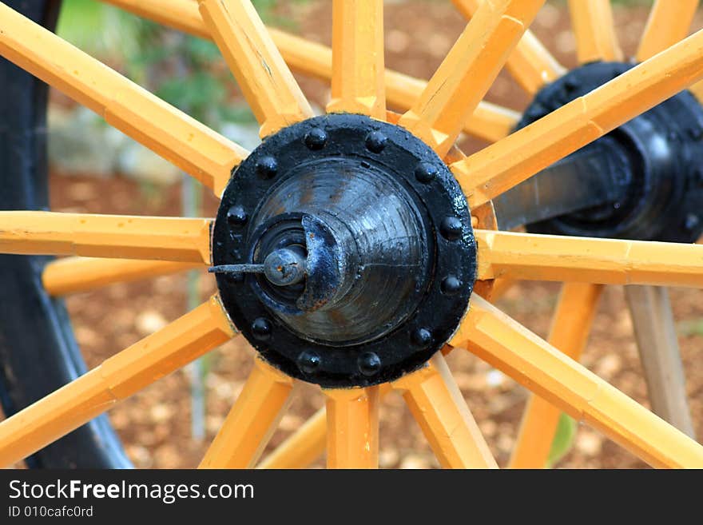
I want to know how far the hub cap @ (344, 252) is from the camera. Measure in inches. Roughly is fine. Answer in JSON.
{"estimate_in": 57}

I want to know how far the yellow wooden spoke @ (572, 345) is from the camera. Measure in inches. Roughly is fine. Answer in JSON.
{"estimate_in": 78}

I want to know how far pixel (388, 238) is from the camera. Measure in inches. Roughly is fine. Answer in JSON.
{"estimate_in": 59}

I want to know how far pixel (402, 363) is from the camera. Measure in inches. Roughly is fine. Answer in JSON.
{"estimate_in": 61}

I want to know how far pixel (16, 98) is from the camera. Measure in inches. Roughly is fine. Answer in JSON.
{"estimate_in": 77}

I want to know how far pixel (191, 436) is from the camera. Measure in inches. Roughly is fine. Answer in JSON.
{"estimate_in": 115}

